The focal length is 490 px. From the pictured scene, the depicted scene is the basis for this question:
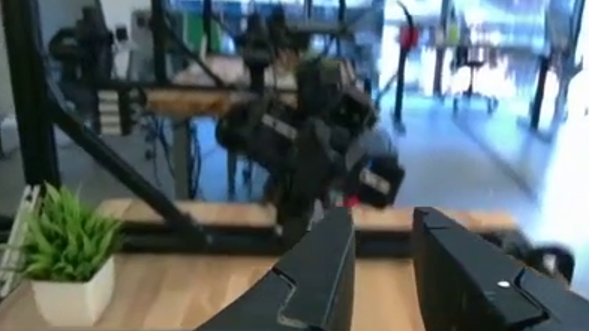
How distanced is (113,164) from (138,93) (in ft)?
4.189

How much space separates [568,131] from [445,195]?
2.278m

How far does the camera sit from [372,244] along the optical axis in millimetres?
766

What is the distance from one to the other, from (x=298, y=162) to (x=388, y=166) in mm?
107

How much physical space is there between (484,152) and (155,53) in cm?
292.0

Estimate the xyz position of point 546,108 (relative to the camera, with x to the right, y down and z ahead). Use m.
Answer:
(2.549, -0.577, 4.673)

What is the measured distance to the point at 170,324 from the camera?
2.017 feet

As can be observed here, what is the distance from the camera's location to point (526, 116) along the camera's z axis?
476.0cm

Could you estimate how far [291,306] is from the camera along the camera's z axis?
0.065 m

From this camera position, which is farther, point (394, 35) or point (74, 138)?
point (394, 35)

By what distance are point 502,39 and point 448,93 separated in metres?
0.745

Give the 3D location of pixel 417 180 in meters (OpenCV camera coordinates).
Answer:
(0.873, 0.104, 3.387)

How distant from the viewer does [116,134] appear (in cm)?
193.0

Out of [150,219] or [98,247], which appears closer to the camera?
[98,247]

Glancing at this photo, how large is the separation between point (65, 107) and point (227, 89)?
4.122ft

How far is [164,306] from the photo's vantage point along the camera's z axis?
2.121 feet

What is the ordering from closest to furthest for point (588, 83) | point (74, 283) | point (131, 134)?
1. point (74, 283)
2. point (131, 134)
3. point (588, 83)

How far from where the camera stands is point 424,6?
185.01 inches

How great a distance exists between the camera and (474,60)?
15.548 ft

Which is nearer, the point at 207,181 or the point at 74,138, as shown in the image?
the point at 74,138

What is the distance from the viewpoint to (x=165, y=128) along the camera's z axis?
6.528 feet

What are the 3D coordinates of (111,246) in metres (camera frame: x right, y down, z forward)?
(-0.215, 0.096, 0.606)

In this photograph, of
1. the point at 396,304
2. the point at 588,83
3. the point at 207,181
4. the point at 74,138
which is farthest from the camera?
the point at 588,83
